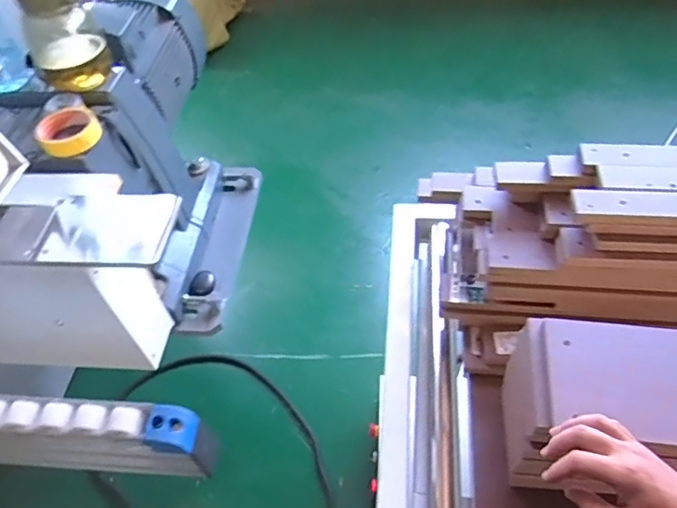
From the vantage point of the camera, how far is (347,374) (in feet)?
5.40

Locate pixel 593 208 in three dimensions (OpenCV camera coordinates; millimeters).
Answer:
(354, -63, 747)

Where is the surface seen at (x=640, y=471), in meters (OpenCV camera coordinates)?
(0.265, 0.191, 0.466)

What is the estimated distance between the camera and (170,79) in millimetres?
1223

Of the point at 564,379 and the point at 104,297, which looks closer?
the point at 564,379

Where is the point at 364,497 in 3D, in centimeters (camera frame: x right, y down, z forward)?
(7.2, 66.4, 145.0)

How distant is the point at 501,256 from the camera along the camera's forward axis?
81.7 centimetres

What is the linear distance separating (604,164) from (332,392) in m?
1.06

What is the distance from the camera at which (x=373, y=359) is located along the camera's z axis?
5.459 ft

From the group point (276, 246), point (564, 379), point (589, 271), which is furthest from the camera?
point (276, 246)

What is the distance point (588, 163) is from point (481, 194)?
0.17 meters

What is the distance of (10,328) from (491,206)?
81.0 cm

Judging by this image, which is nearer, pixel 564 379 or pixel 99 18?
pixel 564 379

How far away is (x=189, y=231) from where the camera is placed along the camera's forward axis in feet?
3.85

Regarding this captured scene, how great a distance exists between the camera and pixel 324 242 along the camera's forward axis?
2.07 meters

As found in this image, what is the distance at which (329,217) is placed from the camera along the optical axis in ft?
7.02

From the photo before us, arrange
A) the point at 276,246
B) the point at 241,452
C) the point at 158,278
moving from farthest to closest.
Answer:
the point at 276,246 → the point at 241,452 → the point at 158,278

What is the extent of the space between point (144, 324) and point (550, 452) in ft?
2.17

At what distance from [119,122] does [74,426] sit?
574 mm

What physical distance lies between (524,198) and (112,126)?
2.286ft

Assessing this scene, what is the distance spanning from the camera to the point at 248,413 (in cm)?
152.7

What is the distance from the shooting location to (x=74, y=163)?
2.790 ft

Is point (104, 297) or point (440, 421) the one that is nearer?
point (104, 297)
